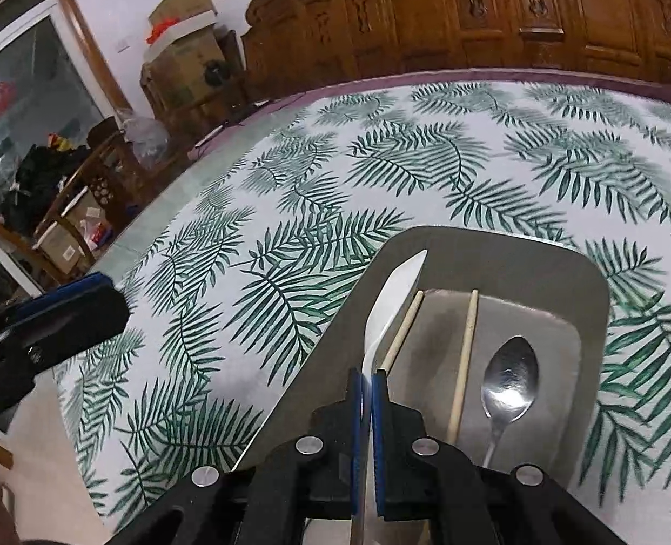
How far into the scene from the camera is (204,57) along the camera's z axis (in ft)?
4.94

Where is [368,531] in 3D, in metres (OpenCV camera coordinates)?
(0.013, 0.124, 0.125)

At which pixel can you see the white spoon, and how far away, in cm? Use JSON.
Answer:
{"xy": [387, 307], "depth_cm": 12.7}

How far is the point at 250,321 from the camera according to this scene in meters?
0.27

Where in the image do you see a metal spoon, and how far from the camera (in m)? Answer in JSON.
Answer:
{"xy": [509, 377], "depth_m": 0.137}

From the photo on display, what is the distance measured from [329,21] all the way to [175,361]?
153.9 centimetres

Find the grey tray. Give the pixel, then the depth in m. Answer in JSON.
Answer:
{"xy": [592, 291], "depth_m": 0.125}

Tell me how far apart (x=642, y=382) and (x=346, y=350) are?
169 millimetres

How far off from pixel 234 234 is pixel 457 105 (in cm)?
37.3

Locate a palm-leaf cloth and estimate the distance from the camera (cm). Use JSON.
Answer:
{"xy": [314, 237], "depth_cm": 31.2}

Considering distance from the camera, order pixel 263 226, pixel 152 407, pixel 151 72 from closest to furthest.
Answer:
pixel 152 407, pixel 263 226, pixel 151 72

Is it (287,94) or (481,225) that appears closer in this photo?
(481,225)

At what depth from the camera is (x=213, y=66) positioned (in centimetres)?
146.3

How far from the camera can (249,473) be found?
2.80 inches

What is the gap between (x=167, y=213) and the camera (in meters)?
0.58

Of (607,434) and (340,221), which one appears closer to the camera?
(607,434)

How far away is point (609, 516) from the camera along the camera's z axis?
0.08 metres

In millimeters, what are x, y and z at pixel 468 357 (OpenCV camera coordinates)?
(73, 47, 169)

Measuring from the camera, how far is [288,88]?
5.103ft

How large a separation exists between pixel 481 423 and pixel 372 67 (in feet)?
4.75

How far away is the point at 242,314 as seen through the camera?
276mm
